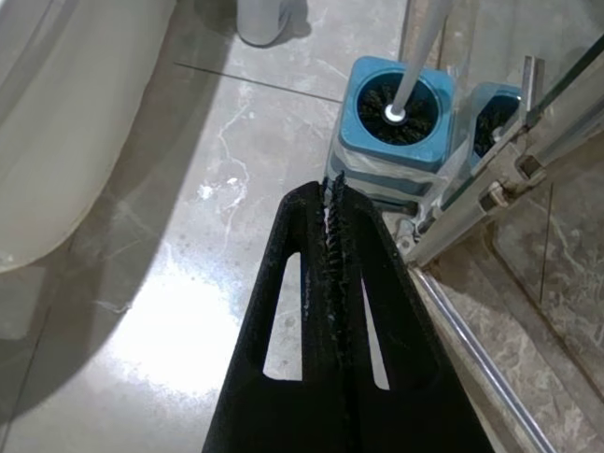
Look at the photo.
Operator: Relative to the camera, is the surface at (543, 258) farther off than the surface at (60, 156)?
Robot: Yes.
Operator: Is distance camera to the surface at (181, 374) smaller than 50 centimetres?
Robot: No.
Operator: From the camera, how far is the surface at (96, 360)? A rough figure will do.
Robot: Roughly 64 centimetres.
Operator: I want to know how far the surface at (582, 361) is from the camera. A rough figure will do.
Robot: Roughly 67 centimetres.
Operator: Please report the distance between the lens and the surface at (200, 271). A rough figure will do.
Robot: Roughly 69 centimetres.
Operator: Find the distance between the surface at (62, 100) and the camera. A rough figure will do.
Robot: Roughly 58 centimetres.
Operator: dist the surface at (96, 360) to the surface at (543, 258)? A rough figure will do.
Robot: Roughly 52 centimetres.
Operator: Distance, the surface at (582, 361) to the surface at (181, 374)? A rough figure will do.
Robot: Roughly 44 centimetres.
